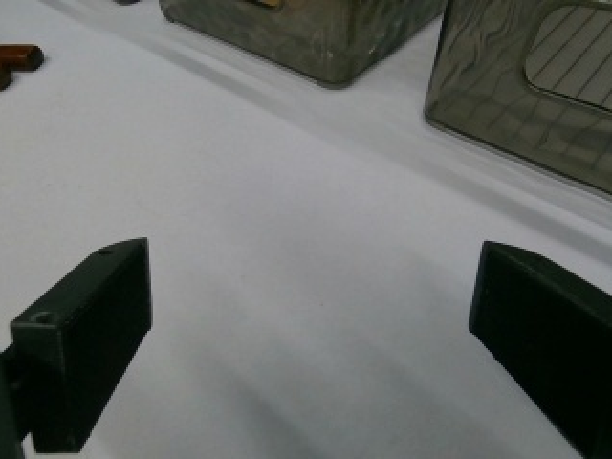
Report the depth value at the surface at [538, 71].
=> 15.7 centimetres
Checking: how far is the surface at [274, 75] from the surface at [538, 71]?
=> 12.1 centimetres
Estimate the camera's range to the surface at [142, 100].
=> 21.1 centimetres
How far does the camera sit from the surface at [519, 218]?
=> 15.8 centimetres
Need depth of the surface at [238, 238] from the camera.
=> 15.4 centimetres
